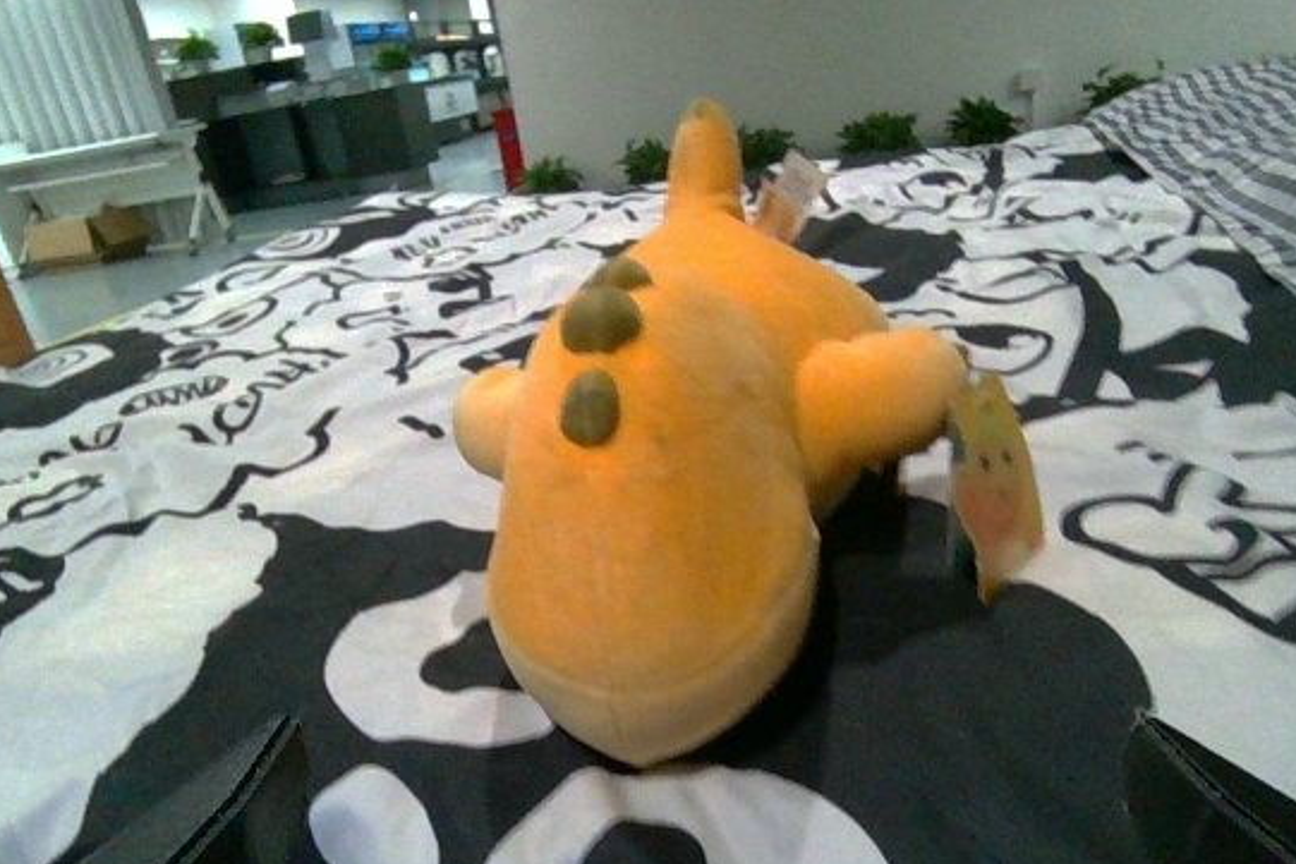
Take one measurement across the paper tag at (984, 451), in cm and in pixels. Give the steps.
Physical span ≈ 7.2 cm
Edges: (970, 375), (1008, 579)
Span in pixels = √((1008 − 970)² + (579 − 375)²) = 208 px
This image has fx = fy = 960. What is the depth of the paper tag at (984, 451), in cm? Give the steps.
Distance from the camera = focal length × physical span / span in pixels = 960 × 7.2 / 208 = 33.2 cm
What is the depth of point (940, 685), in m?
0.286
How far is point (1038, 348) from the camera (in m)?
0.540
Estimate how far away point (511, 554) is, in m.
0.260
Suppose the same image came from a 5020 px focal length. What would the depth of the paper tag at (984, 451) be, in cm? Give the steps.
Distance from the camera = focal length × physical span / span in pixels = 5020 × 7.2 / 208 = 173.8 cm
